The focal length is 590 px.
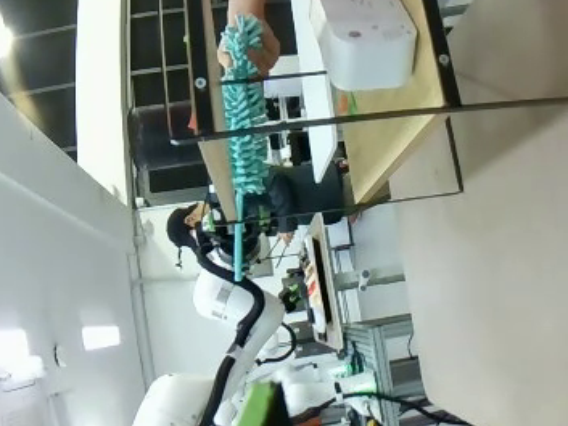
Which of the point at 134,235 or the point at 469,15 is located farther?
the point at 134,235

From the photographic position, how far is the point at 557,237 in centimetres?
55.5

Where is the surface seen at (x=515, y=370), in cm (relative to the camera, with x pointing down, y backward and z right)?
(20.3, -68.8, 29.1)

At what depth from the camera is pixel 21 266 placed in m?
3.27

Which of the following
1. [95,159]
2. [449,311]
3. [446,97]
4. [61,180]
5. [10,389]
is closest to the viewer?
[446,97]

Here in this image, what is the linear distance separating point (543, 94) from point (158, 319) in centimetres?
520.7

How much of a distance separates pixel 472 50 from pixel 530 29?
0.16 meters

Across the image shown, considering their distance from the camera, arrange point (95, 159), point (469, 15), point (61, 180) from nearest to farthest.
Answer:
point (469, 15) < point (61, 180) < point (95, 159)

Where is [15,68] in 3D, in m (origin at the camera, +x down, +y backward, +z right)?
(-1.322, -4.964, -2.520)

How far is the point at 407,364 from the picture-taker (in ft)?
8.74

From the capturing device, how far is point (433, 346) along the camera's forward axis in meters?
1.06

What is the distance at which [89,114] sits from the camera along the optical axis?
5140 mm

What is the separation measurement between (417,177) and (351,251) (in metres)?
4.35

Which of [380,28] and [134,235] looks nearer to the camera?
[380,28]

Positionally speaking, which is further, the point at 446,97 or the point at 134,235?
the point at 134,235

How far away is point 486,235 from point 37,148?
3.55 metres

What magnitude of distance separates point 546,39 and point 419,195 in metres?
0.54

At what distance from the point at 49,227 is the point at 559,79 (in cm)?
371.1

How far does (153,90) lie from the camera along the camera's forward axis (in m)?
5.46

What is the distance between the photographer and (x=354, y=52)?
439 mm

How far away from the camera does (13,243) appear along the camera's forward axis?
3.20m

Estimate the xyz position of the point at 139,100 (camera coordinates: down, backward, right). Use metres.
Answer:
(-1.063, -5.427, -1.396)

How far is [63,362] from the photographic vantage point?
11.743ft
